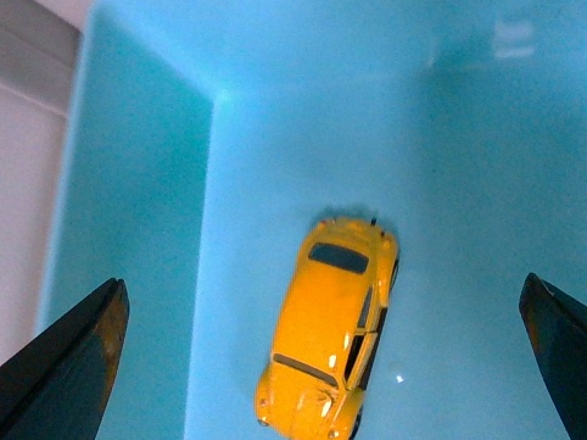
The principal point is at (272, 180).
Estimate the toy's position minus the fingertip point, component-wise along the camera axes x right, y down, z forward, in mm. Answer: 8, 66, 105
